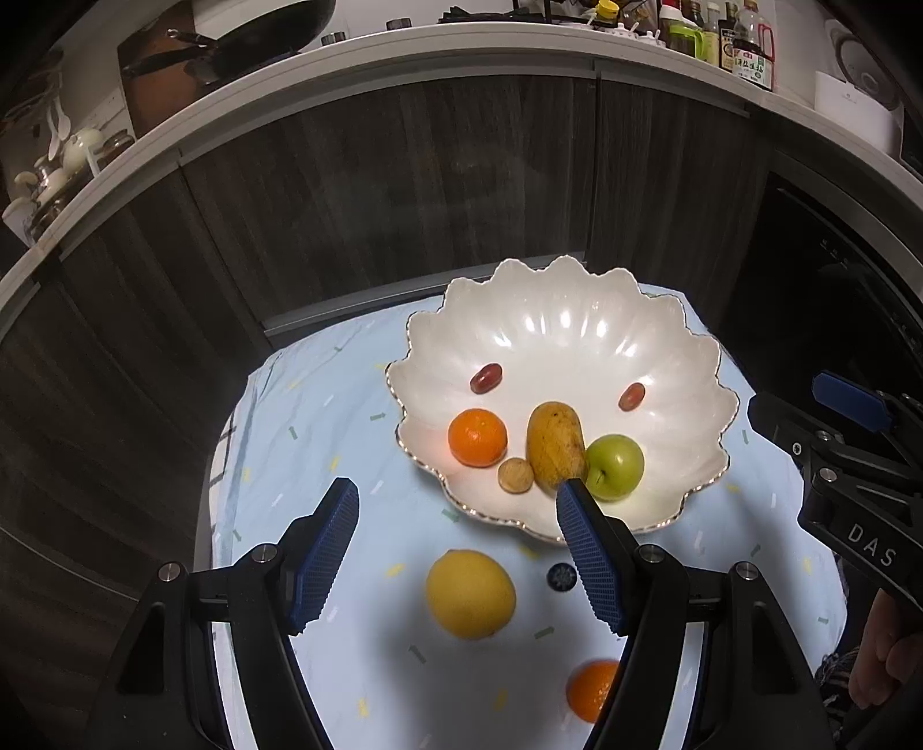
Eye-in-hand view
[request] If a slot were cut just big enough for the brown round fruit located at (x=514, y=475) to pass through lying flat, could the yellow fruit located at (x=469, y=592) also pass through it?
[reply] no
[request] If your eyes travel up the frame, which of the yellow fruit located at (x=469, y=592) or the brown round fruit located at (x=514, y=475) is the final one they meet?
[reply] the brown round fruit
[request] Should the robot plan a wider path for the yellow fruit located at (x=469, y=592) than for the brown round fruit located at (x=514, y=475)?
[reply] yes
